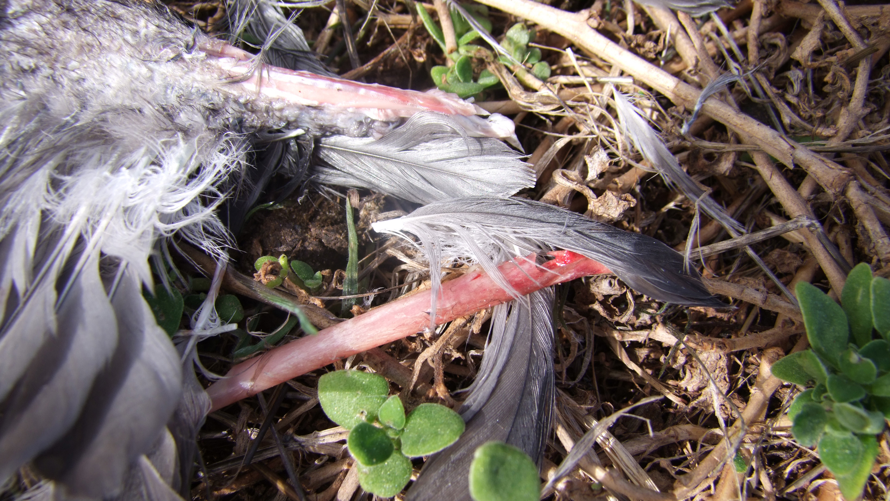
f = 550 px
What's your best estimate of how long the pink bone near 396,322 is in metres? A rough figure will do. Reply in plain English.
Best guess, 0.07 m.
Length of the straight line joining the pink bone near 396,322 and the gray feather near 544,232 in metres? A rough figure will do. Reply in plain English.
It comes to 0.03 m.
Guess the length of the gray feather near 544,232. Report lengths in metres. A rough figure will do. Reply in plain English.
I'd guess 0.06 m.
What is the distance between the small green plant near 384,428 and the green leaf near 823,323, measured point to point in metres? A rough figure will do. Reply in plain English.
I get 0.07 m.
